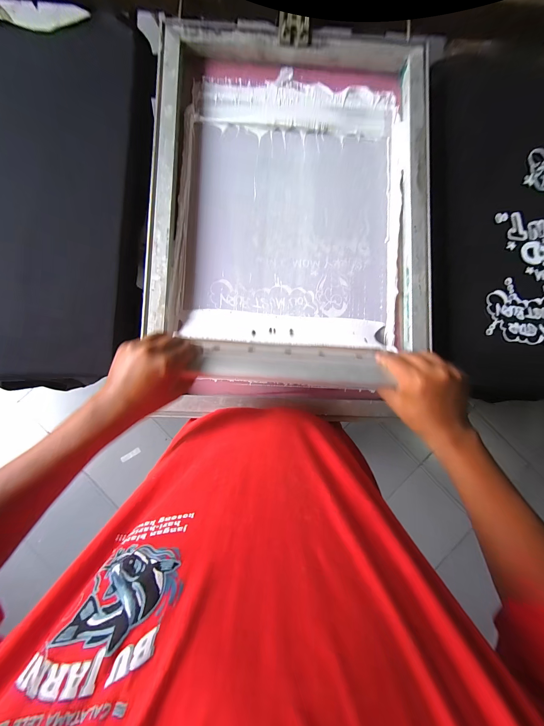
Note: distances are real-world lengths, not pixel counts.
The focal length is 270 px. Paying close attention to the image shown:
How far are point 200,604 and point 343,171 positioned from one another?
2.006ft

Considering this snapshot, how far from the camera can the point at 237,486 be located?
0.814 ft

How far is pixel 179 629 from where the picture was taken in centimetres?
15.1

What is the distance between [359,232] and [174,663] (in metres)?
0.554

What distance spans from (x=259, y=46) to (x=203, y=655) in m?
0.772

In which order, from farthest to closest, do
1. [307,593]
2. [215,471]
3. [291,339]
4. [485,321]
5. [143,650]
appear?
[485,321], [291,339], [215,471], [307,593], [143,650]

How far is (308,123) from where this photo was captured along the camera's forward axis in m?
0.483

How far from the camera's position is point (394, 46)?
1.581 ft

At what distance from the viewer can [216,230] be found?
46.9cm

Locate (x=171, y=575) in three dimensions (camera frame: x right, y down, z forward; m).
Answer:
(-0.065, 0.137, 0.177)

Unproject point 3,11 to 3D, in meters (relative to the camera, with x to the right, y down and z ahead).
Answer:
(-0.526, -0.689, 0.536)

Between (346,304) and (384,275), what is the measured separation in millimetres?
86

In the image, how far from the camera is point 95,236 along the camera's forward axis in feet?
1.523

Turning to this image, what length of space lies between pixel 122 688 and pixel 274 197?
57.1 cm

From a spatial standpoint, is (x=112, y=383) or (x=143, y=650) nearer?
(x=143, y=650)

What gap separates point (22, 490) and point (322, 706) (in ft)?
0.983

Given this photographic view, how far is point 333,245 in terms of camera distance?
0.480 m

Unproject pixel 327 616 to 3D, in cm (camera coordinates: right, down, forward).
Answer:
(3.3, 15.0, 16.2)

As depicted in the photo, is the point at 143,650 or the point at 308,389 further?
the point at 308,389

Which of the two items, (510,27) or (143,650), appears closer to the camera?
(143,650)

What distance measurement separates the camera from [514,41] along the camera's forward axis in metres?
0.529

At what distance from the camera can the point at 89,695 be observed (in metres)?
0.132

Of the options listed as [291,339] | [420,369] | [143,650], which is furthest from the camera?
[291,339]
